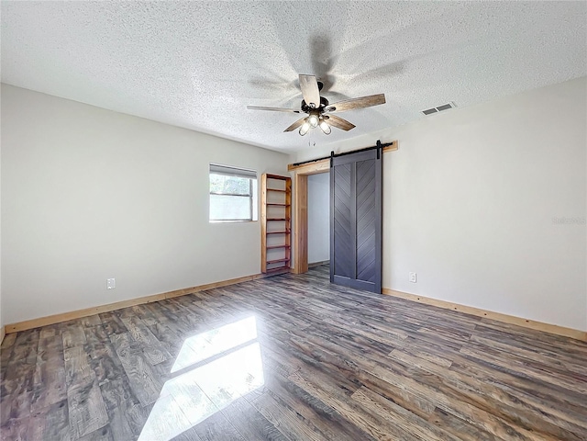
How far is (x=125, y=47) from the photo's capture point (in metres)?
1.98

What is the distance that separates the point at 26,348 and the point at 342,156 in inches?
182

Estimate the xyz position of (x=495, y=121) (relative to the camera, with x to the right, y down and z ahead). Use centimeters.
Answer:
(241, -118, 288)

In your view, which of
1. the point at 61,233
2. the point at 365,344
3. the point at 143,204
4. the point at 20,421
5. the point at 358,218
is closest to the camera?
the point at 20,421

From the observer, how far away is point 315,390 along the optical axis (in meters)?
1.70

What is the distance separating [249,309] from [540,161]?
3789 mm

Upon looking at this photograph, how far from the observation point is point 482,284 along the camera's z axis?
2975 mm

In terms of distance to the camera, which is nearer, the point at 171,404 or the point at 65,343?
the point at 171,404

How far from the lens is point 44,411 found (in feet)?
4.95

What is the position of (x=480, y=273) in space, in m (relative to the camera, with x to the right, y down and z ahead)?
(2.32, 0.65, 2.99)

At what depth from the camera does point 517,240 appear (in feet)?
9.01

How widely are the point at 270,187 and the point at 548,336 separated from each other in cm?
449

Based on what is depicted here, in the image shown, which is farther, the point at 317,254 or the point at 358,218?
the point at 317,254

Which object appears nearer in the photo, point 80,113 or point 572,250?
point 572,250

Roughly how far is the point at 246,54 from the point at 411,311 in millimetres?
3405

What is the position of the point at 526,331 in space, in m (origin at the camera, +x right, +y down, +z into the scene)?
(2.50, 1.19, 2.58)

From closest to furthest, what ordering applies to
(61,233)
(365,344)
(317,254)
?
(365,344), (61,233), (317,254)

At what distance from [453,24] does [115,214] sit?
407 cm

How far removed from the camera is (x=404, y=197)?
144 inches

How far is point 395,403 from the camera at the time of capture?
5.13 feet

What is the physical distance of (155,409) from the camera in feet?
4.99

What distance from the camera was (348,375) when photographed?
186cm

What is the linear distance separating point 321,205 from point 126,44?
5113 millimetres
